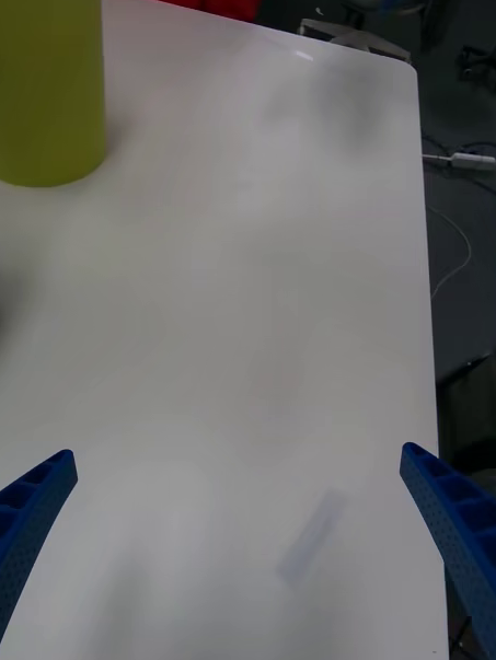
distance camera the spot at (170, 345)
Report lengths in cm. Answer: 41.4 cm
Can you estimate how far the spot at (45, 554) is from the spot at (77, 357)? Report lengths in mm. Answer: 164 mm
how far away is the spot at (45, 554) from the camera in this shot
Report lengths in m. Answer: 0.305 m
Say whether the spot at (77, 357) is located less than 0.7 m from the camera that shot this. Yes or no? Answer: yes
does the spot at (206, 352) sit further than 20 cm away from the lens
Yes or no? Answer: yes
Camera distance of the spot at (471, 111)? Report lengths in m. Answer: 2.394 m
